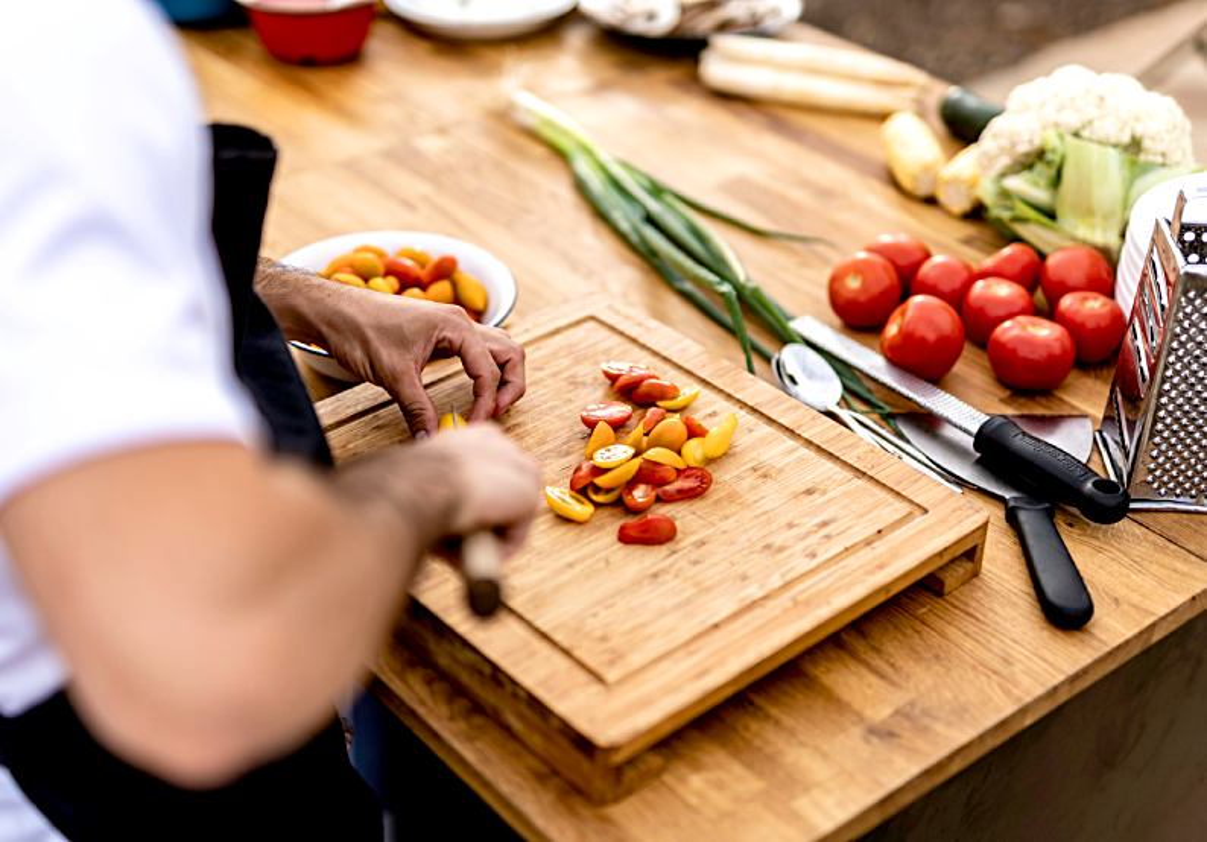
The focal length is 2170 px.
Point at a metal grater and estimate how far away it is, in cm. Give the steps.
Pixel: (1165, 373)
Edge pixels: (1149, 506), (1180, 193)
Apparent size = √((1180 - 1149)² + (506 - 193)²) = 315 px
Physical size ≈ 22.7 cm
Distance = focal length · physical size / apparent size = 2170 · 22.7 / 315 = 156.4 cm
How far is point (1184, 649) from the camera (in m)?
1.64
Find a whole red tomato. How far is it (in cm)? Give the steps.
Pixel: (1031, 353)
Edge pixels: (988, 347), (1073, 357)
Apparent size = √((1073 - 988)² + (357 - 347)²) = 86 px
Physical size ≈ 6.8 cm
Distance = focal length · physical size / apparent size = 2170 · 6.8 / 86 = 171.6 cm
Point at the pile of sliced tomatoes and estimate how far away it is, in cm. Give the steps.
Pixel: (642, 455)
Edge pixels: (586, 522), (687, 386)
Apparent size = √((687 - 586)² + (522 - 386)²) = 169 px
Physical size ≈ 12.0 cm
Distance = focal length · physical size / apparent size = 2170 · 12.0 / 169 = 154.1 cm
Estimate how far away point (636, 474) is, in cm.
151.9
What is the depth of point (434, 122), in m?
2.25
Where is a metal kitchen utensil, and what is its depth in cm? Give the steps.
Pixel: (987, 432)
Edge pixels: (795, 319), (1124, 514)
Apparent size = √((1124 - 795)² + (514 - 319)²) = 382 px
Physical size ≈ 28.0 cm
Distance = focal length · physical size / apparent size = 2170 · 28.0 / 382 = 159.1 cm
